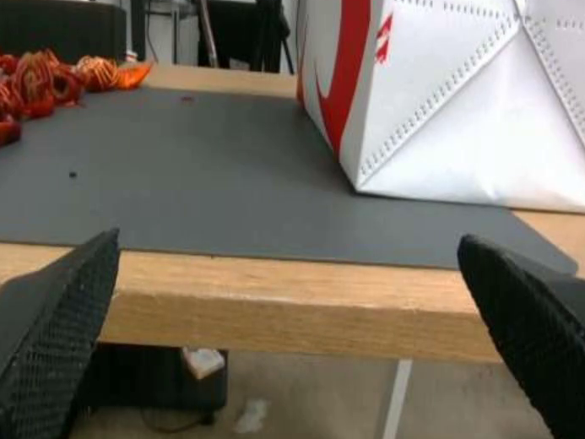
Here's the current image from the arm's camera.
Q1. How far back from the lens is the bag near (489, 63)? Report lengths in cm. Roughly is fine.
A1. ~28 cm

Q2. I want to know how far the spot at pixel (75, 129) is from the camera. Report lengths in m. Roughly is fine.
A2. ~0.37 m

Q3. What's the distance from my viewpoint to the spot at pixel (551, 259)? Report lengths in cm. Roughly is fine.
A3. ~25 cm

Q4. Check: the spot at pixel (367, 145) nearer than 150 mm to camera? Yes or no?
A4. No

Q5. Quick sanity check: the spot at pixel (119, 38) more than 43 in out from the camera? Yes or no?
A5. No

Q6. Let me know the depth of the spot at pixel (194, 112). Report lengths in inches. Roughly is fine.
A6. ~18 in

